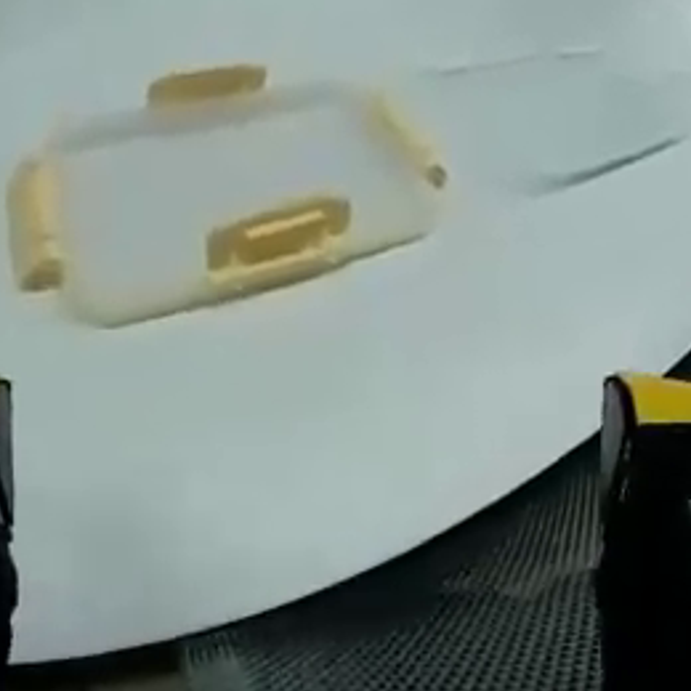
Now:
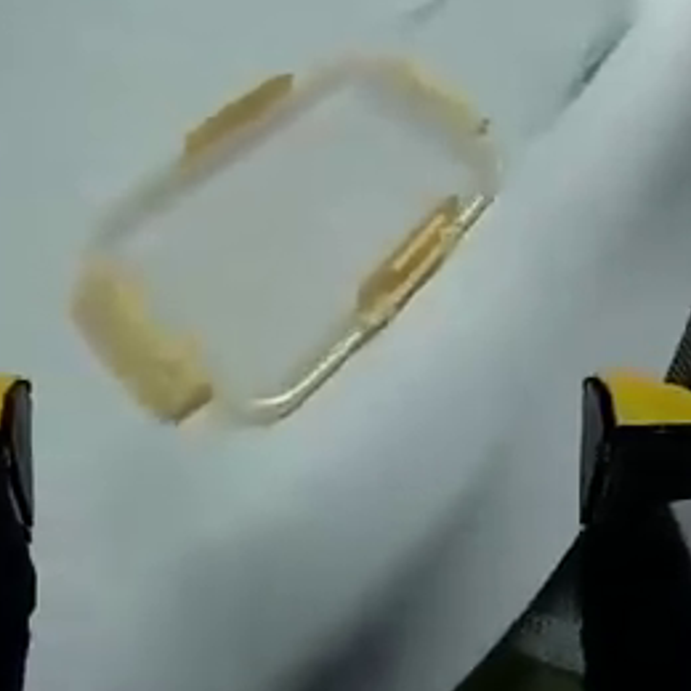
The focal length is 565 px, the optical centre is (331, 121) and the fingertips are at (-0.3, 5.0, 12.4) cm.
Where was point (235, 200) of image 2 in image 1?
[175, 156]
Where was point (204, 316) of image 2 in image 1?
[96, 227]
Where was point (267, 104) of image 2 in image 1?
[236, 90]
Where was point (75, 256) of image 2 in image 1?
[30, 150]
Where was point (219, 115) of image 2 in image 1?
[180, 77]
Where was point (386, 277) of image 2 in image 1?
[238, 241]
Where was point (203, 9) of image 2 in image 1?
[245, 16]
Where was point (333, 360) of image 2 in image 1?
[176, 304]
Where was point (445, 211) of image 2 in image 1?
[327, 211]
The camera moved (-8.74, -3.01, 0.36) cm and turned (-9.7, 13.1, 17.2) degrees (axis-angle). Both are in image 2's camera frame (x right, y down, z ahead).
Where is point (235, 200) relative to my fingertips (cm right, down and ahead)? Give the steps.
In image 1: (175, 156)
Lens distortion: small
Without the rotation = (175, 156) rotated by (9.7, -13.1, -17.2) degrees = (31, 129)
Parallax in x = 31 - 235 = -204 px
Pixels from centre = 31 - 331 = -300 px
Depth = (focal length × move right - pixels from centre × move ahead) / parallax = (565 × (-8.74) - (-300) × 0.36) / (-204) = (-4938.1 - (-108)) / (-204) = -4830.1 / (-204) = 23.7 cm
Right of the camera = (x - centre x) × depth / focal length = (235 - 331) × 23.7 / 565 = -4.0 cm
Down from the camera = (y - centre y) × depth / focal length = (200 - 121) × 23.7 / 565 = 3.3 cm
From the fingertips = (right, down, depth) - fingertips = (-4.0, 3.3, 23.7) - (-0.3, 5.0, 12.4) = (-3.7, -1.7, 11.3) cm
Between the fingers? no
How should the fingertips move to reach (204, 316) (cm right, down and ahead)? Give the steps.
In image 1: (96, 227)
Lens distortion: large, but it has little effect on this depth
Without the rotation = (96, 227) rotated by (9.7, -13.1, -17.2) degrees = (-29, 229)
Parallax in x = -29 - 204 = -233 px
Pixels from centre = -29 - 331 = -360 px
Depth = (focal length × move right - pixels from centre × move ahead) / parallax = (565 × (-8.74) - (-360) × 0.36) / (-233) = (-4938.1 - (-129.6)) / (-233) = -4808.5 / (-233) = 20.6 cm
Right of the camera ≈ -4.9 cm
Down from the camera ≈ 7.5 cm
From the fingertips = (right, down, depth) - fingertips = (-4.9, 7.5, 20.6) - (-0.3, 5.0, 12.4) = (-4.6, 2.5, 8.2) cm
Between the fingers? no
